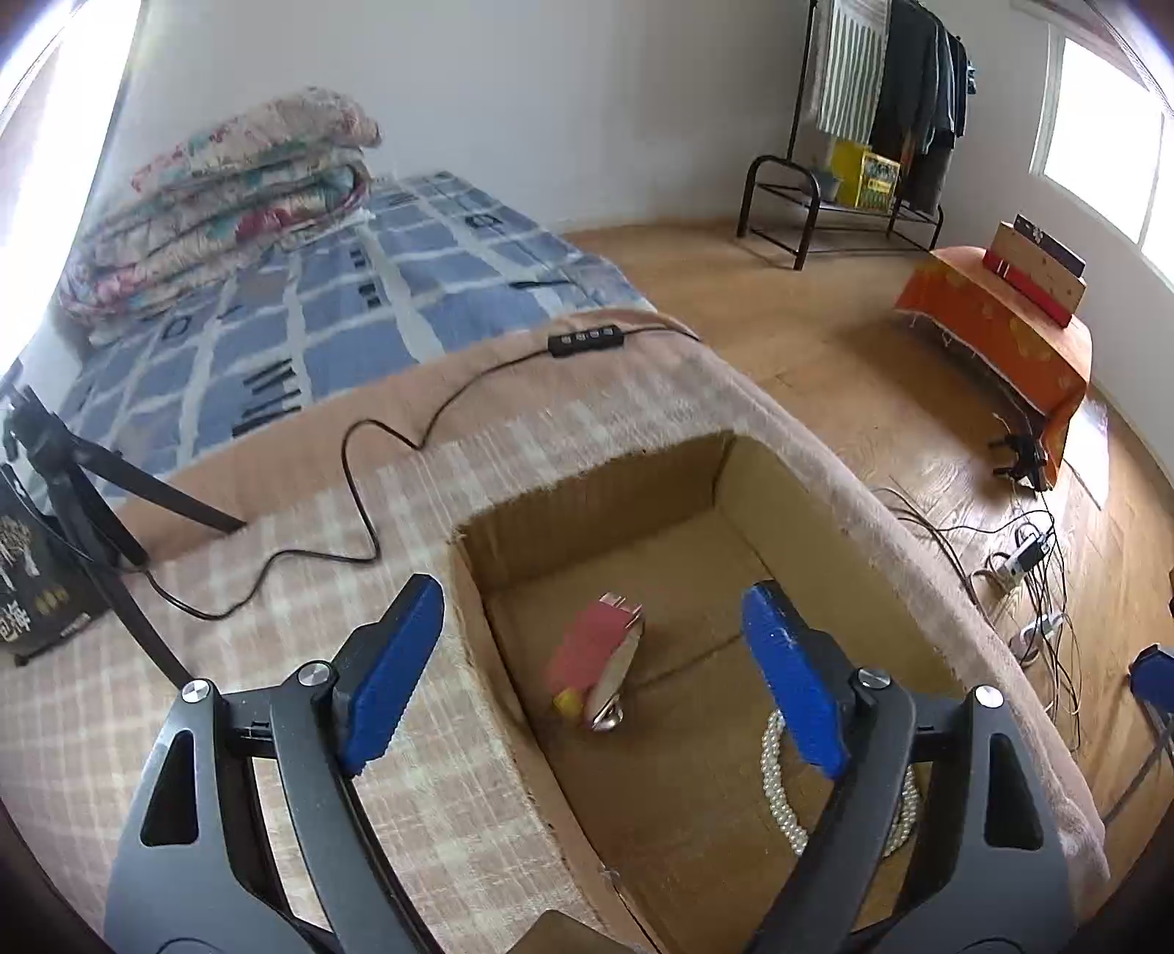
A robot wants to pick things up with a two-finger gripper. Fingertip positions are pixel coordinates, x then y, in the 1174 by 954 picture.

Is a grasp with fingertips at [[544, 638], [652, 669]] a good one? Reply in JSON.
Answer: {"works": true}

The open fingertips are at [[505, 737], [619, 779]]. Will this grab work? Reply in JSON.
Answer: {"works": false, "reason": "misses"}

